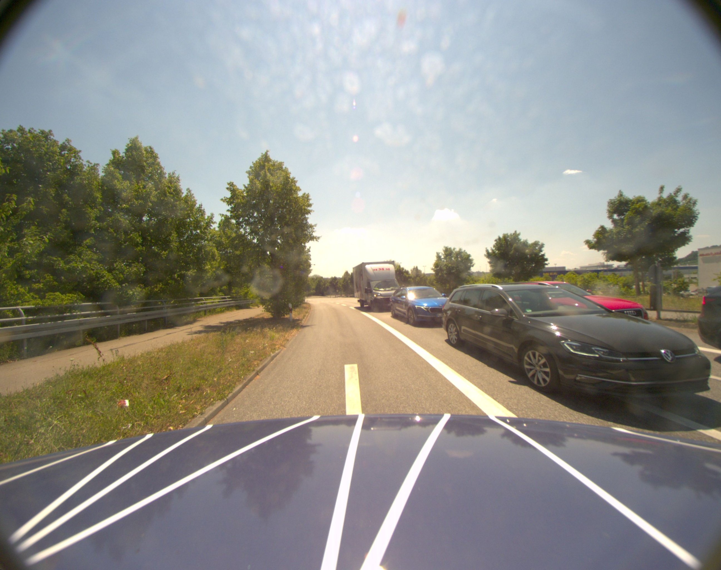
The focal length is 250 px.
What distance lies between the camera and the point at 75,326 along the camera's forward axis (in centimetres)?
705

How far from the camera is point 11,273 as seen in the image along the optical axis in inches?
230

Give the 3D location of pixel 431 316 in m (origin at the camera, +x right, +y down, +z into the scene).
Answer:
(2.44, 1.02, 8.90)

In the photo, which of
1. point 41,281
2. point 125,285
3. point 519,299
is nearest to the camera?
point 519,299

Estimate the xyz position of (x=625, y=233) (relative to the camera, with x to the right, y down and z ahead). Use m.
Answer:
(19.40, -4.01, 18.64)

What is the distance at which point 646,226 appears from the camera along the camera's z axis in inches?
700

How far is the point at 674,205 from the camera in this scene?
18.0m

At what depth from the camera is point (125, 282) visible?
28.9 ft

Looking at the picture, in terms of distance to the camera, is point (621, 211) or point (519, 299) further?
point (621, 211)

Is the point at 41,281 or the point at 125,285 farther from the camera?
the point at 125,285

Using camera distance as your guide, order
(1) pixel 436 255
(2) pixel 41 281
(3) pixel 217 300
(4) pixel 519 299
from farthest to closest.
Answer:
(1) pixel 436 255, (3) pixel 217 300, (2) pixel 41 281, (4) pixel 519 299

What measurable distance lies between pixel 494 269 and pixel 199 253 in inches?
1383

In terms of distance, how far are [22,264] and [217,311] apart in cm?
1124

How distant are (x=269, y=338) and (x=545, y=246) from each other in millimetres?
36658

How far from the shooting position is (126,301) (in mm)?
8906

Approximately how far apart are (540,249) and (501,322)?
35.6 metres

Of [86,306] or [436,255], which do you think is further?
[436,255]

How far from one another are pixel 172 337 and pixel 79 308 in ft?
8.28

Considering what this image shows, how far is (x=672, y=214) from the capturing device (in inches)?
668

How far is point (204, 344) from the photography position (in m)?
7.28

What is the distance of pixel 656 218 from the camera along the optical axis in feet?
57.7

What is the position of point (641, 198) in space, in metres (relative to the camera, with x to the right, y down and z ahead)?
(20.93, -6.66, 18.96)

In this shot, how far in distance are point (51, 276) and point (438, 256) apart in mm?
44220
